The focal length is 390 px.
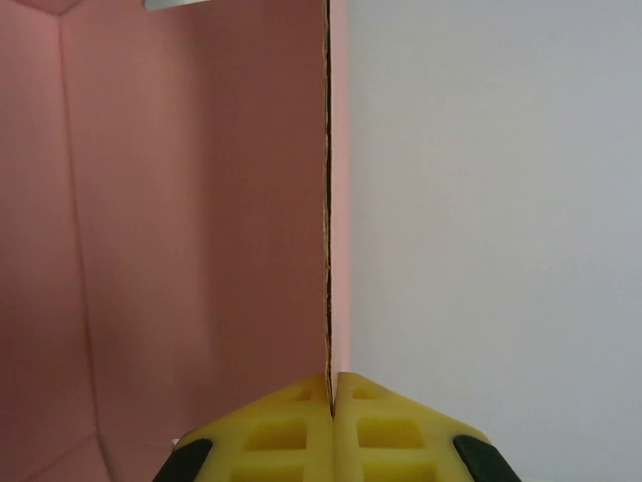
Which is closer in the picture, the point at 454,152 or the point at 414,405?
the point at 414,405

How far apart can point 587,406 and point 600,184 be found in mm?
270

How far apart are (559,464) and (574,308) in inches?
8.51

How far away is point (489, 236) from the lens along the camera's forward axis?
47.2 centimetres

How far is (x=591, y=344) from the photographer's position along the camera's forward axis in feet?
1.501

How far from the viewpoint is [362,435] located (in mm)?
72

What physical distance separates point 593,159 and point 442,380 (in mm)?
326

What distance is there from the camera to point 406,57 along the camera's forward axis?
45.1cm

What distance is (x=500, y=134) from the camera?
0.443m

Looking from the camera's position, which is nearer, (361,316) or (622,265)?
(622,265)

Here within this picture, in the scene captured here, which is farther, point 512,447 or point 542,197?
point 512,447

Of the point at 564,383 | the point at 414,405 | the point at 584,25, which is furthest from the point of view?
the point at 564,383

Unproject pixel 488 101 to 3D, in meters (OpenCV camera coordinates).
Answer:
(0.186, -0.156, 0.439)

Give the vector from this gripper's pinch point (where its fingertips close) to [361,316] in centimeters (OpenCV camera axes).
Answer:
(5.2, 7.0, 45.2)

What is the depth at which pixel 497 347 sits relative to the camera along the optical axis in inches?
19.56

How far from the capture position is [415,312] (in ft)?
1.709

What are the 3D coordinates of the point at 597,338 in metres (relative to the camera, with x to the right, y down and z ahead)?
(0.321, 0.115, 0.454)

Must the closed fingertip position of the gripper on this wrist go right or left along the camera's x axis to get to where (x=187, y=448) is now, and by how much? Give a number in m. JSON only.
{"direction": "left", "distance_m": 0.023}

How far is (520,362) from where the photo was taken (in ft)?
1.610

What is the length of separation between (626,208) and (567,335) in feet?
0.524

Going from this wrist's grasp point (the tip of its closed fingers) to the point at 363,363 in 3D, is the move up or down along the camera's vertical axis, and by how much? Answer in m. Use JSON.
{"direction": "down", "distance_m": 0.139}

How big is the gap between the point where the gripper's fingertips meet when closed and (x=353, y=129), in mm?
434

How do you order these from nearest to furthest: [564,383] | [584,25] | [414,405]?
1. [414,405]
2. [584,25]
3. [564,383]

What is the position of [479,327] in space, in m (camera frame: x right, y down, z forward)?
(0.200, 0.111, 0.498)

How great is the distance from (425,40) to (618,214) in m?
0.287

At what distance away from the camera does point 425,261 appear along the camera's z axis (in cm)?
50.2

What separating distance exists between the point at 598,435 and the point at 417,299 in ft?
0.892
